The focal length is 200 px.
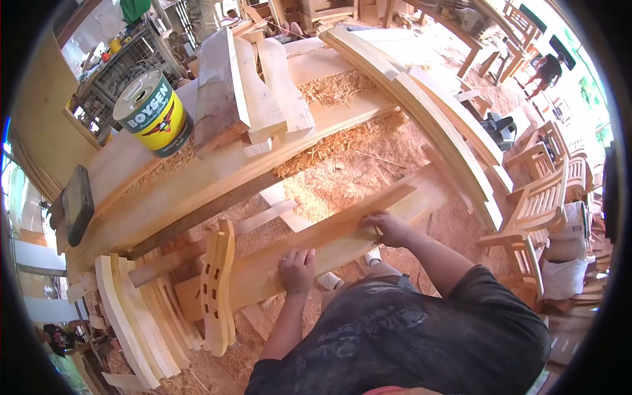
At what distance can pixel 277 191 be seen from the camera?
1.221 m

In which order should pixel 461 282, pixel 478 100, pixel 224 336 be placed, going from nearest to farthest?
pixel 461 282 → pixel 224 336 → pixel 478 100

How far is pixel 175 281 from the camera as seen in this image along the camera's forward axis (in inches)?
23.54

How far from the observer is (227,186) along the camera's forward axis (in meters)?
0.525

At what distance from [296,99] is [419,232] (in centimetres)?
45.0

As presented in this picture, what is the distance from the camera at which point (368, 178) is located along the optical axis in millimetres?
1423

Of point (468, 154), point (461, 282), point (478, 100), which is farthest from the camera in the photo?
point (478, 100)

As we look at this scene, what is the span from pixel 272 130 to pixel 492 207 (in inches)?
31.84

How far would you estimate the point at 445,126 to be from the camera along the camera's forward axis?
0.520 m

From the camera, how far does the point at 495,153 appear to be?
57.0 cm

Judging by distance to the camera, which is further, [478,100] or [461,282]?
[478,100]

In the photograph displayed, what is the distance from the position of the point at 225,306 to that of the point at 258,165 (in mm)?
432

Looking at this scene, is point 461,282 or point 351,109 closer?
point 461,282

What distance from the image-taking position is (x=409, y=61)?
0.664 metres

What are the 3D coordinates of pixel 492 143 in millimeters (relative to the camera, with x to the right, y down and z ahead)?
(740, -198, 572)

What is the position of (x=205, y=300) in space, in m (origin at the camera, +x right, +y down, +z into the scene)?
(-0.322, 0.324, 0.473)

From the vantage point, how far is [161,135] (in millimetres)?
382

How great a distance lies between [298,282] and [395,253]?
1.138 metres

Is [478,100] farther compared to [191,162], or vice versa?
[478,100]

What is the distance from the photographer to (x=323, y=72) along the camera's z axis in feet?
1.889

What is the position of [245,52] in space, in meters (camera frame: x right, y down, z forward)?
(-0.203, -0.414, 0.475)

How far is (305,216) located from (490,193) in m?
0.986

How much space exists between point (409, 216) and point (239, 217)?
1192mm
